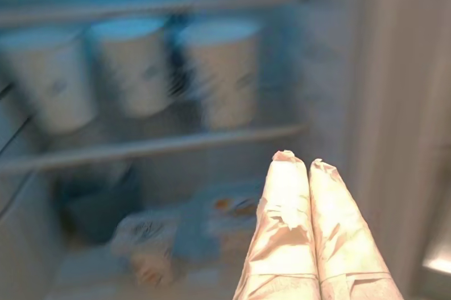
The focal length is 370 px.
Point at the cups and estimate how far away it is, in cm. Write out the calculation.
Position in the image: (219, 70)
Edges: (220, 20), (220, 128)
Apparent span = 128 − 20 = 108 px
Physical span ≈ 10.6 cm
Distance = focal length × physical span / apparent span = 370 × 10.6 / 108 = 36.3 cm
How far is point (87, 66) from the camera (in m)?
0.379
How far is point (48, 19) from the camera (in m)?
0.382
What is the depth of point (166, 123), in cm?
39.7
